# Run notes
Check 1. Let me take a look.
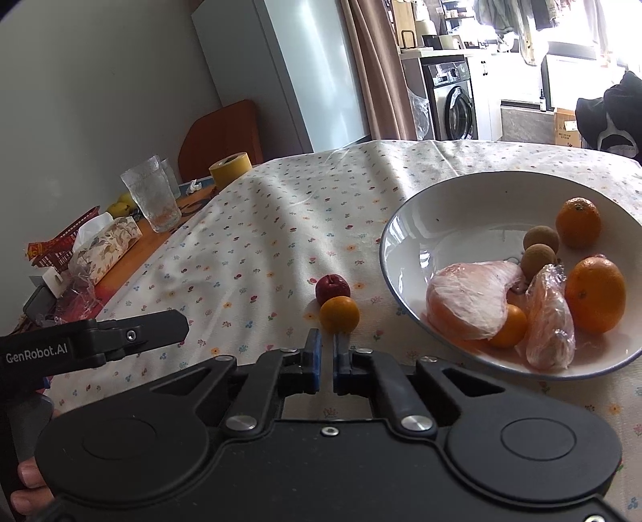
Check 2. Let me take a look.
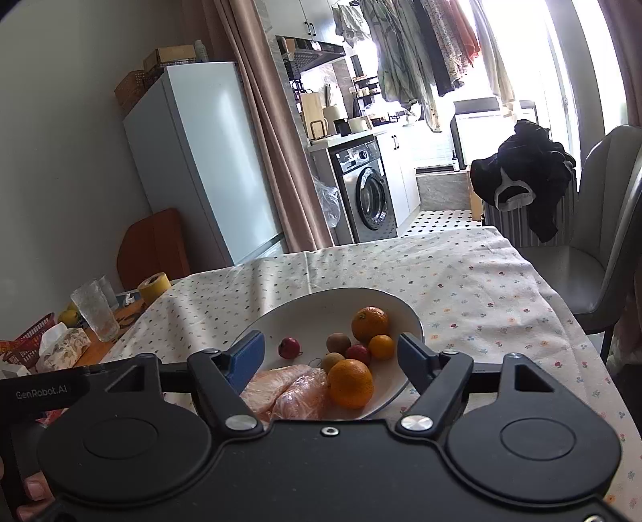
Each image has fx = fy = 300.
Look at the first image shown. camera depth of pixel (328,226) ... 30.7 centimeters.
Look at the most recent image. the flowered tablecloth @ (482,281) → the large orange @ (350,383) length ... 23.4 centimeters.
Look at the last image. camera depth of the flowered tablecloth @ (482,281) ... 35.3 centimeters.
